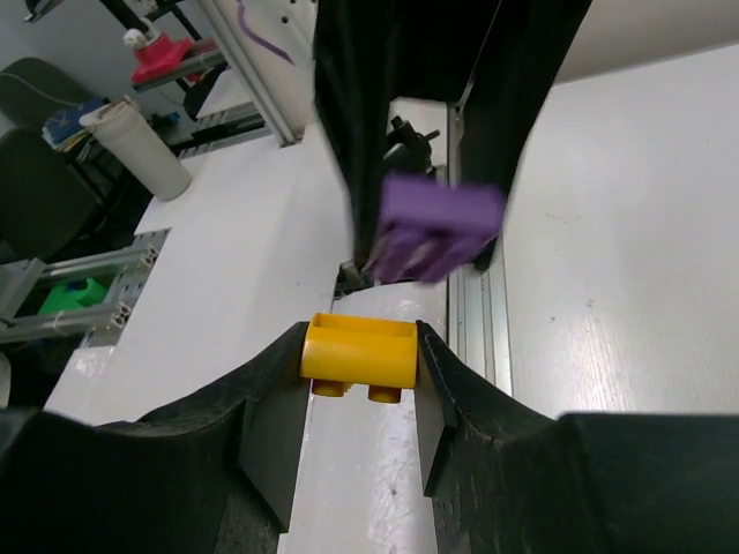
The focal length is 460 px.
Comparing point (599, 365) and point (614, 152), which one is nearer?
point (599, 365)

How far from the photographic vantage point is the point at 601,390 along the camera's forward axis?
1.351ft

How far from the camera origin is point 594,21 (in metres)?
0.662

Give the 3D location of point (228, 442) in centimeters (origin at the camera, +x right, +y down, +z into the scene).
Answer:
(-2.2, 2.5, 6.6)

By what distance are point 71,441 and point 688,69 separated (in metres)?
0.785

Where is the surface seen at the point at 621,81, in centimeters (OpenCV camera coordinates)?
(34.8, -27.7, 64.4)

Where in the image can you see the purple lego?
[438,229]

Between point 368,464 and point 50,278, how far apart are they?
74.4cm

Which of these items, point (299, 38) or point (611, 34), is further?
point (611, 34)

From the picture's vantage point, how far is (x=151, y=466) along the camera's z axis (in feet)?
0.161

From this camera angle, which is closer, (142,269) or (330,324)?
(330,324)

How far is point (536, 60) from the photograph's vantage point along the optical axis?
130 millimetres

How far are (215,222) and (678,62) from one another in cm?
75.0

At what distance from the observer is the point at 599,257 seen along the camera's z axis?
492mm

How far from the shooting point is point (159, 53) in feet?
4.247

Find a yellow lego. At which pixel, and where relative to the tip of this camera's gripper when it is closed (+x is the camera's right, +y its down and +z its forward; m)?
(360, 351), offset (0.001, 0.002, -0.024)

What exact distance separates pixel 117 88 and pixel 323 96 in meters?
2.784

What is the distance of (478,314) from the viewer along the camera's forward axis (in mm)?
506

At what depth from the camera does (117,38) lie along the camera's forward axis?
2.186 meters
